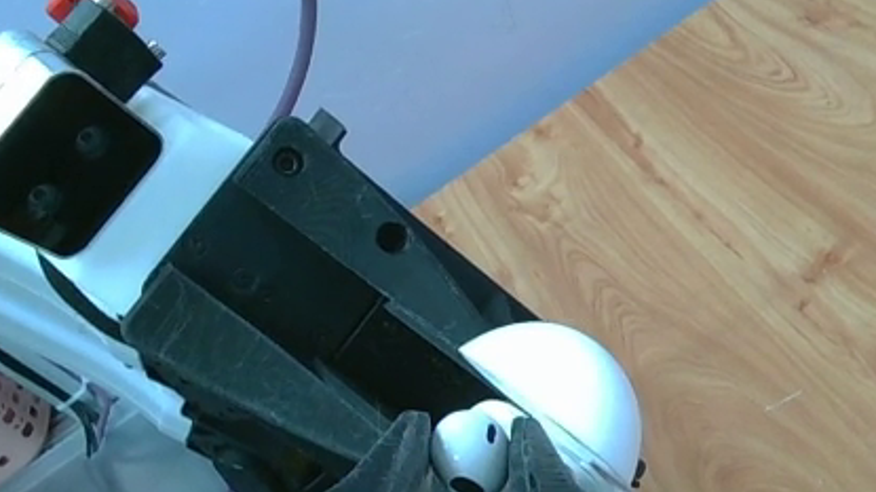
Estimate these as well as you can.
How far back from the lens is the white earbud at (467, 450) (inches)?
5.6 inches.
